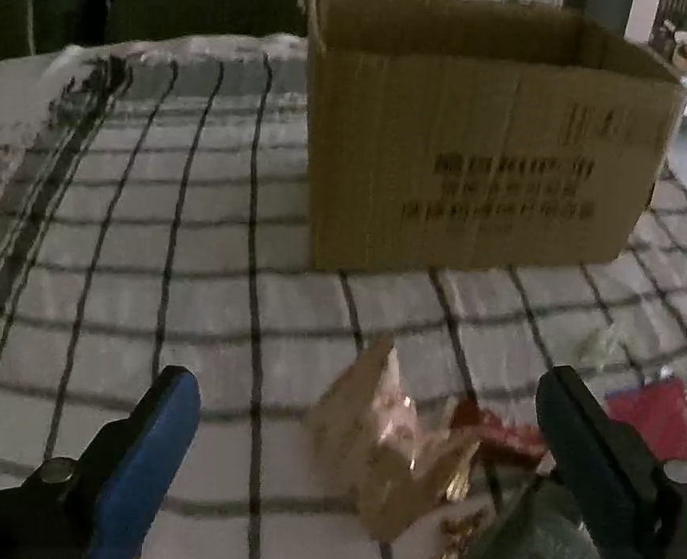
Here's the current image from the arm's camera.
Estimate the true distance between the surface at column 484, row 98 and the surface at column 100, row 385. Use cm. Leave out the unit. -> 26
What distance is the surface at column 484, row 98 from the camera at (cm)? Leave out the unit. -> 23
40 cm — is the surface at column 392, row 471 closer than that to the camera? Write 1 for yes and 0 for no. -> 1
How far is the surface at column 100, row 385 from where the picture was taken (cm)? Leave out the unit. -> 26
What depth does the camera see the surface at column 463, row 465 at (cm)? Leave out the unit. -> 20
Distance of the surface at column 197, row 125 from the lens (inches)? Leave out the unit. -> 18
